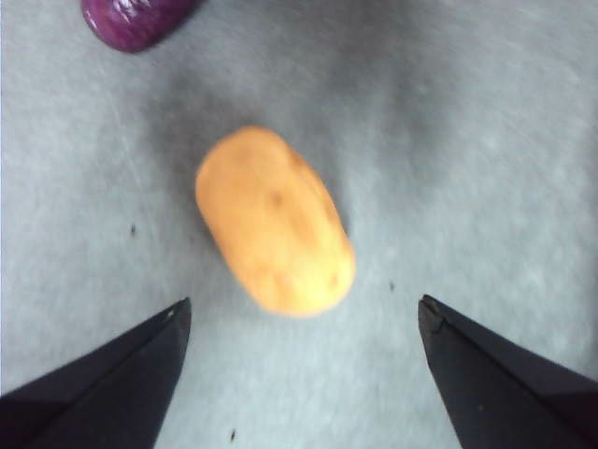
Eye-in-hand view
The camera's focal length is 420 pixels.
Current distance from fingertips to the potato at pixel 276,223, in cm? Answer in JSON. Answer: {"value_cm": 5.7}
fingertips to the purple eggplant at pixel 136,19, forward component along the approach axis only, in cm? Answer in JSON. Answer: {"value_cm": 9.3}
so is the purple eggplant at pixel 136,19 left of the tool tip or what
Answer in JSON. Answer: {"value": true}
